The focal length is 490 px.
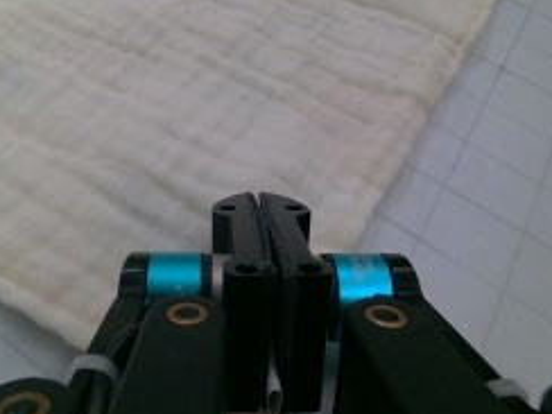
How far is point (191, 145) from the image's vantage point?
0.135 m

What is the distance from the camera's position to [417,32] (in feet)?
0.593

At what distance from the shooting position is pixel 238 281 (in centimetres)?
7.6

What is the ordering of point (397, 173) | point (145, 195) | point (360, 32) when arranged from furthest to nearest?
point (360, 32)
point (397, 173)
point (145, 195)

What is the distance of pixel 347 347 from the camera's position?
0.072 metres

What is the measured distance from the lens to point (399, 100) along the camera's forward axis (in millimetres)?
161

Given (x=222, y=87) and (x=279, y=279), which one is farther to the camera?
(x=222, y=87)

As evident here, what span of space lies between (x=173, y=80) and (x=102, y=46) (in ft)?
0.082

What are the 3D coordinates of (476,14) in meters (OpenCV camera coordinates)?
(0.073, -0.071, 0.193)

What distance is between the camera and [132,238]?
117 mm

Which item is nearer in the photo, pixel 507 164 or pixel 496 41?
pixel 507 164

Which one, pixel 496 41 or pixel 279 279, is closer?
pixel 279 279

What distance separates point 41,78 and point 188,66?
4.4 cm

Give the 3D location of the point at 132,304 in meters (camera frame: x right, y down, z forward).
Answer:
(-0.023, 0.016, 0.077)

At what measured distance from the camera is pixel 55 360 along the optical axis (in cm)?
9.9

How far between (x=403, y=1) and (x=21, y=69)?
0.136m

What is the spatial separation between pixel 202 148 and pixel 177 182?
13 millimetres

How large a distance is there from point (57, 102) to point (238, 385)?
0.096 metres

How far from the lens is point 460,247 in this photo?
13.8 centimetres

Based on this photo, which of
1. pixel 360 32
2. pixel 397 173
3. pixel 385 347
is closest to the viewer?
pixel 385 347

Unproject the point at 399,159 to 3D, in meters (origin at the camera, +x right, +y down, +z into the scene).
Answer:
(0.035, -0.014, 0.149)

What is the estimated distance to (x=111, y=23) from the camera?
0.152m

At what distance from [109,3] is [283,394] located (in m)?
0.136
